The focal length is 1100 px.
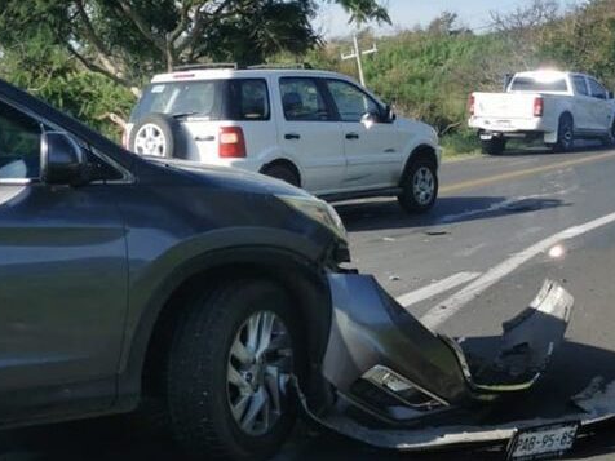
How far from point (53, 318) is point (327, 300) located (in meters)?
1.33

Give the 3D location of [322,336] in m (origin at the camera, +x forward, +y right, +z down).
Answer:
(4.89, 0.07, 0.47)

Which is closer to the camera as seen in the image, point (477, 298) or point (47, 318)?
point (47, 318)

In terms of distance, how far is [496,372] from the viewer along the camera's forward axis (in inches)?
216

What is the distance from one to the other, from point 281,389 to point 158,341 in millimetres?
624

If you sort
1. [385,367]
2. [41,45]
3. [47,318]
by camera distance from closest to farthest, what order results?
[47,318] < [385,367] < [41,45]

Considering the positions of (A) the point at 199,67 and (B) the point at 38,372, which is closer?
(B) the point at 38,372

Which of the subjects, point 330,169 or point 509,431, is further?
point 330,169

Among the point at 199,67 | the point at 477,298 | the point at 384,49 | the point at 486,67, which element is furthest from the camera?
the point at 384,49

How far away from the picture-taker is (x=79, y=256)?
4062 mm

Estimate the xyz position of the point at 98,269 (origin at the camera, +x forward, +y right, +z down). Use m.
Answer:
(4.10, -0.77, 0.14)

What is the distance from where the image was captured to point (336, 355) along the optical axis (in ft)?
15.7

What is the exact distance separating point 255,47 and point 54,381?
24.3 metres

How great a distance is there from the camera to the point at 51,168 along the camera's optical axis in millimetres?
4030

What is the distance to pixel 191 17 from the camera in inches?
1049

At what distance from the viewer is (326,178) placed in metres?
12.8

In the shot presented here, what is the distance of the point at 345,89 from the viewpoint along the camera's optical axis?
1323 centimetres

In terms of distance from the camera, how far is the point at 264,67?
12.6 m

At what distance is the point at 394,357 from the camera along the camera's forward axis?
4.74 m

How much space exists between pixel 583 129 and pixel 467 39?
21073 millimetres

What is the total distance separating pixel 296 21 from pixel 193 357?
78.4 feet

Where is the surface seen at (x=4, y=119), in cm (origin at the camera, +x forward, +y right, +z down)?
(414, -114, -42)

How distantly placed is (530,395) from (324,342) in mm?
1228
